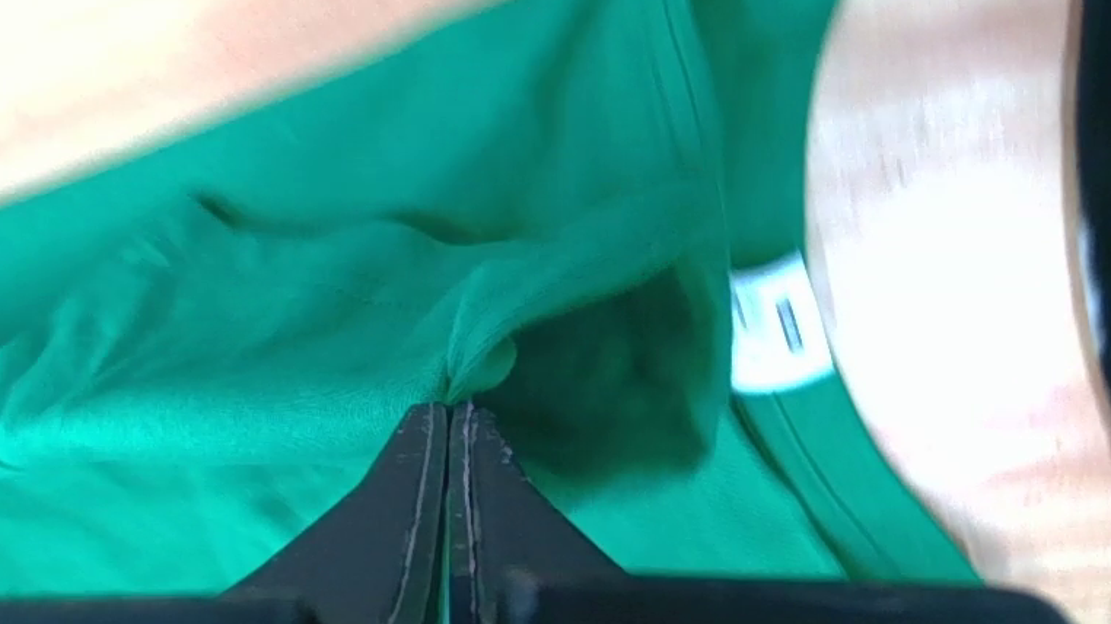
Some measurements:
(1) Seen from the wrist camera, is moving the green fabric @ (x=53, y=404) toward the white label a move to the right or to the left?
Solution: right
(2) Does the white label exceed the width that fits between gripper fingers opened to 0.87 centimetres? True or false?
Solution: true
